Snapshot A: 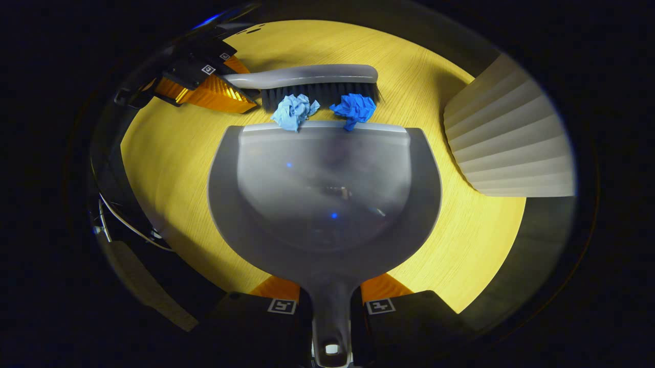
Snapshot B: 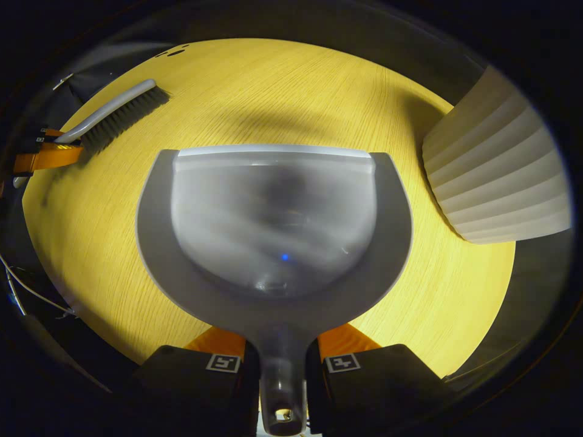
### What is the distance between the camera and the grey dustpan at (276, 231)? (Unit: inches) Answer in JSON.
{"estimate_in": 6.0}

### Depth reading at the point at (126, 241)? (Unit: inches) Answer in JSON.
{"estimate_in": 5.3}

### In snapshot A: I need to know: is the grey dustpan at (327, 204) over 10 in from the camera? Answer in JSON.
{"estimate": false}

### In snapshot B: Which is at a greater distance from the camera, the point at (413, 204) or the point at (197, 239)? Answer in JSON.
{"estimate": "point at (413, 204)"}

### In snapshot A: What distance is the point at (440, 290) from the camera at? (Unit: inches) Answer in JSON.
{"estimate_in": 6.7}

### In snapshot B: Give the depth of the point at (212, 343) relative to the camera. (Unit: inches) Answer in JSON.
{"estimate_in": 3.0}

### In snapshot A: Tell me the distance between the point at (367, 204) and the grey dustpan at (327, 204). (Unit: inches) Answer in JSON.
{"estimate_in": 1.5}

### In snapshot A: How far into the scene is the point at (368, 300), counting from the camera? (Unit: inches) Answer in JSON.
{"estimate_in": 2.6}

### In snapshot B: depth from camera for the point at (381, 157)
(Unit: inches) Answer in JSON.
{"estimate_in": 6.4}

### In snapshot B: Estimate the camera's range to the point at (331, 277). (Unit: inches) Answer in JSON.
{"estimate_in": 5.8}

